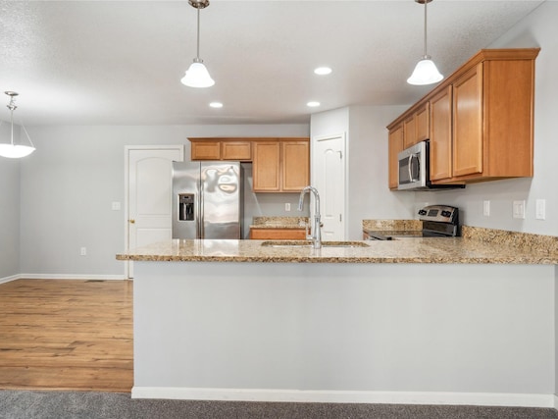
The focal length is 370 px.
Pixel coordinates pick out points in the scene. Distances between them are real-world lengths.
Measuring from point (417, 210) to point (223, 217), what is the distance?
243 centimetres

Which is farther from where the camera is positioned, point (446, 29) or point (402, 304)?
point (446, 29)

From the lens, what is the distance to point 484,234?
2.83 m

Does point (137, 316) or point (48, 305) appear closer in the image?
point (137, 316)

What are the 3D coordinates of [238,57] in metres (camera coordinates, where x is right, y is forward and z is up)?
(-0.33, 3.05, 1.26)

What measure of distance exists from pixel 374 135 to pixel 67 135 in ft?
15.0

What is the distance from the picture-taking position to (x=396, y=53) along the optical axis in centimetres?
296

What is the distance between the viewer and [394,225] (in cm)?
439

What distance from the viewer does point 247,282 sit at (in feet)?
6.96

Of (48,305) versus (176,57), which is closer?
(176,57)

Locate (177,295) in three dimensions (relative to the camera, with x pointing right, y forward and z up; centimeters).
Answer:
(-59, 213, -50)

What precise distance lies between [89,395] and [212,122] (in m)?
3.97

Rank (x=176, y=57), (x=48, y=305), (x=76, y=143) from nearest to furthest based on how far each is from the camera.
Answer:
1. (x=176, y=57)
2. (x=48, y=305)
3. (x=76, y=143)

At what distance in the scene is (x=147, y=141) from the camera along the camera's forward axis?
563 cm

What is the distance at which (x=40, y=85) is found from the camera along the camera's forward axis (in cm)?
377

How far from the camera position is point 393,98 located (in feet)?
13.7

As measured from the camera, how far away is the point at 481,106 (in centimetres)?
223

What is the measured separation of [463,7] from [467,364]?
214 centimetres

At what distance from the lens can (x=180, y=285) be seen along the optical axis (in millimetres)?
2133

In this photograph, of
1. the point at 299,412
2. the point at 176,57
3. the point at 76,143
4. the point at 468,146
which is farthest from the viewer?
the point at 76,143

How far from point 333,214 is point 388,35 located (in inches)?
93.7

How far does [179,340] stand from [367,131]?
10.8ft

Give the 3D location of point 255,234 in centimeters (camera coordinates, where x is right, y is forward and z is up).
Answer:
(-32, 496, -33)
